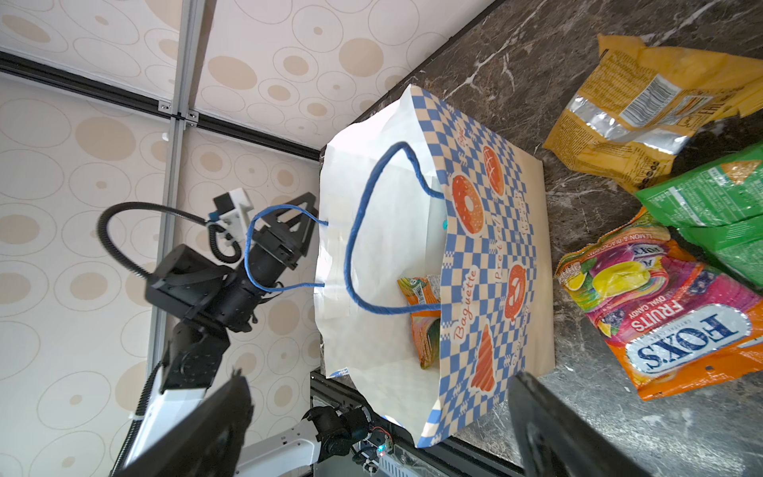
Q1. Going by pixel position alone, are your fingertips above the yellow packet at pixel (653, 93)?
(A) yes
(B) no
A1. B

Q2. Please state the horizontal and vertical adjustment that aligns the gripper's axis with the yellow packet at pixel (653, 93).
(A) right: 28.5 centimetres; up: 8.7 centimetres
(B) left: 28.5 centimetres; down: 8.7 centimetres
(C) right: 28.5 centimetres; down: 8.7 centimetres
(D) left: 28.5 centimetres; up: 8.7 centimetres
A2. A

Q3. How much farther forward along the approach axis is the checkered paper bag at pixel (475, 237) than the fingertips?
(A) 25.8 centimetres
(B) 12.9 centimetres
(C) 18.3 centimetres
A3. B

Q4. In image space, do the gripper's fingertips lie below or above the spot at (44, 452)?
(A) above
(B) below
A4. A

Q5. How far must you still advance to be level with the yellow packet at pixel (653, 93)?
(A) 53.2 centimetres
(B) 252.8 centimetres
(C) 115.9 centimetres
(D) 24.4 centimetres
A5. D

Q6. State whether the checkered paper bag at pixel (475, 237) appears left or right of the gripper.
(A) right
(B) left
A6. A

